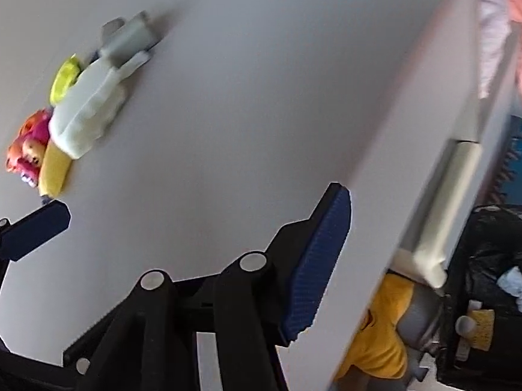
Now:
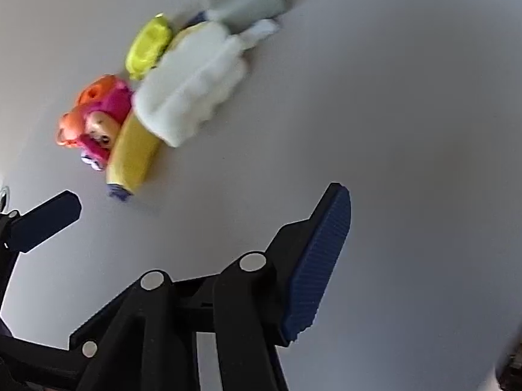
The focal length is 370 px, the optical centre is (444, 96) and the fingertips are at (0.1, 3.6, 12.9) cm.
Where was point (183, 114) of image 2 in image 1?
[79, 133]
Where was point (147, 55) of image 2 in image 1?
[63, 90]
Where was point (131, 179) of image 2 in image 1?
[53, 189]
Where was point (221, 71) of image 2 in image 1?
[105, 97]
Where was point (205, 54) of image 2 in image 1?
[94, 85]
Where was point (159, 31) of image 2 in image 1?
[69, 69]
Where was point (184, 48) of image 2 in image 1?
[81, 82]
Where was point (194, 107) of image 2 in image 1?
[86, 126]
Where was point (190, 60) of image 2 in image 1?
[84, 91]
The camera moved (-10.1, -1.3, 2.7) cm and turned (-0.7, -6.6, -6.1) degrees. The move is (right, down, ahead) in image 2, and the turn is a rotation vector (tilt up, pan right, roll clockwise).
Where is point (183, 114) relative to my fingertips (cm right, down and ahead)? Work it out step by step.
Same point in image 1: (79, 133)
Lens distortion: too large to triangulate
Estimated depth ≈ 17.1 cm
Right of the camera ≈ -14.7 cm
Down from the camera ≈ 1.0 cm
Offset = (right, down, depth) - fingertips = (-14.7, 1.0, 17.1) - (0.1, 3.6, 12.9) = (-14.8, -2.6, 4.2) cm
Between the fingers? no
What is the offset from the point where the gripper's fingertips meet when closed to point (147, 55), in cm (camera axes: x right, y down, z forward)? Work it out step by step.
Same point in image 1: (63, 90)
Lens distortion: too large to triangulate
Estimated depth ≈ 21.8 cm
Right of the camera ≈ -23.2 cm
Down from the camera ≈ -3.2 cm
Offset = (right, down, depth) - fingertips = (-23.2, -3.2, 21.8) - (0.1, 3.6, 12.9) = (-23.3, -6.8, 8.9) cm
Between the fingers? no
